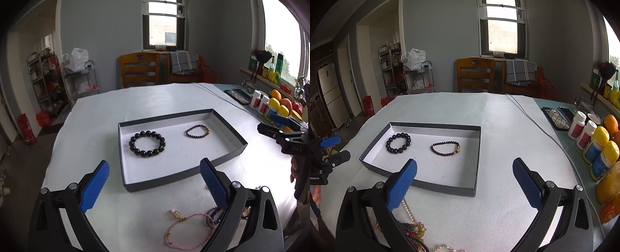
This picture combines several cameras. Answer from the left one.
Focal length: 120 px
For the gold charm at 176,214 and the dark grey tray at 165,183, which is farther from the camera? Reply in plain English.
Comparing the gold charm at 176,214 with the dark grey tray at 165,183, the object at greater depth is the dark grey tray.

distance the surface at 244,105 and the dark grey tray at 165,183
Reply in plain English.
The vector from the surface at 244,105 to the dark grey tray at 165,183 has a length of 22.1 inches.

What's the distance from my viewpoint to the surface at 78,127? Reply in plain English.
From the lens, the surface at 78,127 is about 13.7 inches away.

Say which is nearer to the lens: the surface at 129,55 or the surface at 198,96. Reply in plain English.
Comparing the surface at 129,55 and the surface at 198,96, the smaller distance from the camera belongs to the surface at 198,96.

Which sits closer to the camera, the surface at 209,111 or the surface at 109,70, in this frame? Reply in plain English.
Between the surface at 209,111 and the surface at 109,70, the one that comes first in depth is the surface at 209,111.

